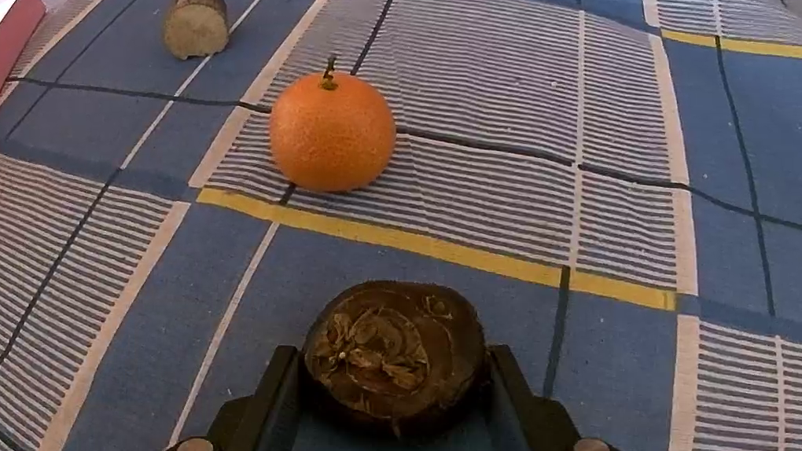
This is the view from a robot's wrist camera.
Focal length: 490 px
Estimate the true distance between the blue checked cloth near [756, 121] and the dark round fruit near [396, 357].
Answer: 8 inches
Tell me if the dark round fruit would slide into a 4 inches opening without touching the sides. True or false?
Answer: true
